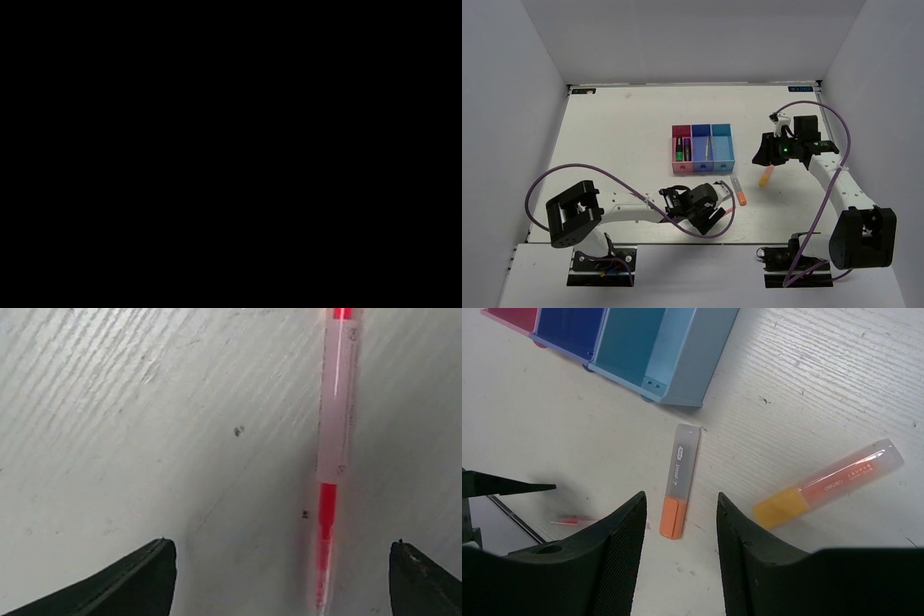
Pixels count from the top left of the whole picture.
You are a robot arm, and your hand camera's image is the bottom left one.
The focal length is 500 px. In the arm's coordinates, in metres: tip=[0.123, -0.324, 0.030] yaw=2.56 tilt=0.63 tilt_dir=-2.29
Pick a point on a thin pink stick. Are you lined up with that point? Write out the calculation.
Thin pink stick: at (337, 396)
Going straight down, the gripper lands at: (276, 532)
Offset right in the image ≈ 0.019 m
Offset up in the image ≈ 0.045 m
Image right, in the arm's axes = (cos(yaw), sin(yaw)) = (cos(2.56), sin(2.56)) = (-0.836, 0.549)
Image up, in the arm's axes = (-sin(yaw), cos(yaw)) = (-0.549, -0.836)
Move = offset right × image right + offset up × image up = 0.019 × (-0.836, 0.549) + 0.045 × (-0.549, -0.836) = (-0.041, -0.027) m
Target = tip + move = (0.123, -0.324) + (-0.041, -0.027) = (0.082, -0.351) m
Length of the move = √((-0.041)² + (-0.027)²) = 0.049 m
Lined up (within 0.02 m)? 0.049 ≥ 0.02, so no
